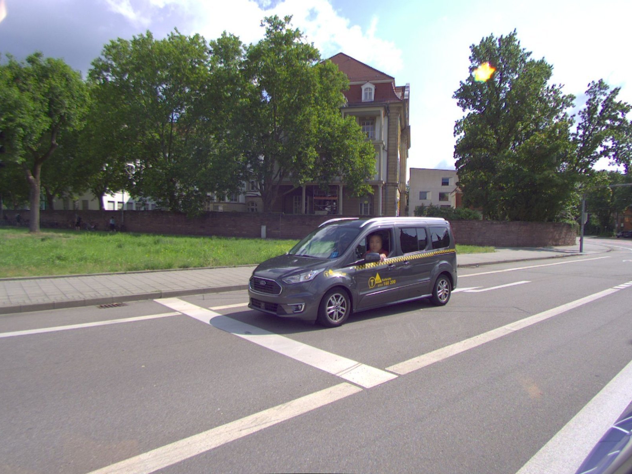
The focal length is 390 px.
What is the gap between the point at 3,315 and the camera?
21.6ft

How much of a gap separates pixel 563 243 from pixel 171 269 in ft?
134

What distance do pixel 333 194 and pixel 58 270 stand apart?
3928 centimetres

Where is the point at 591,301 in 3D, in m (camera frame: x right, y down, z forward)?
(6.08, 1.37, 8.79)

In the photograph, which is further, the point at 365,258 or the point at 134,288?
the point at 134,288

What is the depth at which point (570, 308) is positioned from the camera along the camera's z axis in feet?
26.3

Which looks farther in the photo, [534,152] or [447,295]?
[534,152]

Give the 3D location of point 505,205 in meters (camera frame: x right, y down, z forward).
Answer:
(20.89, -3.28, 43.57)

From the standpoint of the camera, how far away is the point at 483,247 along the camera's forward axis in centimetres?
2886

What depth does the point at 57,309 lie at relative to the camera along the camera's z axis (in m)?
7.15

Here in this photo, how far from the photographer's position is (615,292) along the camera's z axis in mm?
10214

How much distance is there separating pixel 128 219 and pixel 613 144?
47.6m

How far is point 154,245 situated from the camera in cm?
1738

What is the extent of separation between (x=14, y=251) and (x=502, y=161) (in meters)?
41.9

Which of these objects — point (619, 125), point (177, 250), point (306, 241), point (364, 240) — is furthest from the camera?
point (619, 125)

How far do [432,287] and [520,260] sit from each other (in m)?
16.0

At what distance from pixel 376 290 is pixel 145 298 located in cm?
498

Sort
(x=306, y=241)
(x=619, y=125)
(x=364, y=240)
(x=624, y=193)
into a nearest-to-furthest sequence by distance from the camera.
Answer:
(x=306, y=241), (x=364, y=240), (x=619, y=125), (x=624, y=193)

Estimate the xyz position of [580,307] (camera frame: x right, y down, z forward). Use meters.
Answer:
(5.32, 1.37, 8.01)

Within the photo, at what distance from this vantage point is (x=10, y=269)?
9.99 m

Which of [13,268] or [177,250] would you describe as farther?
[177,250]

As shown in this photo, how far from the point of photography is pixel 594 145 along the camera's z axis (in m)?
38.1

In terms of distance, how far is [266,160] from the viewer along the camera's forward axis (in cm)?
3805
